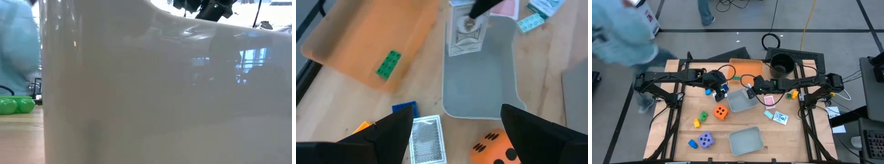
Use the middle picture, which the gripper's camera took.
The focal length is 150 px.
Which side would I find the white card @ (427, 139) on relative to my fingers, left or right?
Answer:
Left
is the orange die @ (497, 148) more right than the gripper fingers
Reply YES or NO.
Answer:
YES
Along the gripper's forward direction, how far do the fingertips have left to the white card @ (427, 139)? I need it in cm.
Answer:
About 13.1 centimetres
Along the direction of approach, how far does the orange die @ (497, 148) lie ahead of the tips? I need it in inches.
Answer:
About 3.1 inches
